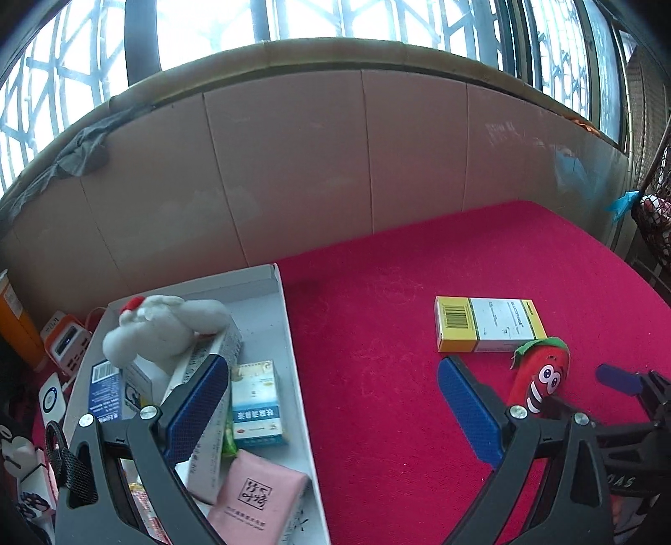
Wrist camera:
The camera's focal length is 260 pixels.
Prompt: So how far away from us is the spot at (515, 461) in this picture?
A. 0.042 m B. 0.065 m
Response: A

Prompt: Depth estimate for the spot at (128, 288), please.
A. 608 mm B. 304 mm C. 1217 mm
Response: B

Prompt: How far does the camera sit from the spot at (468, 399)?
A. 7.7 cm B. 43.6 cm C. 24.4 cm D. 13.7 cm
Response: A

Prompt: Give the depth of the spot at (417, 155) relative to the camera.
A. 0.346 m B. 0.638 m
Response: A

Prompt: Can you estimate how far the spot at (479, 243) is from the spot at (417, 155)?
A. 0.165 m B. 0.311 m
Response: A

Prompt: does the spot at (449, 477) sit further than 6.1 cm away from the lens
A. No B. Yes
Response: B

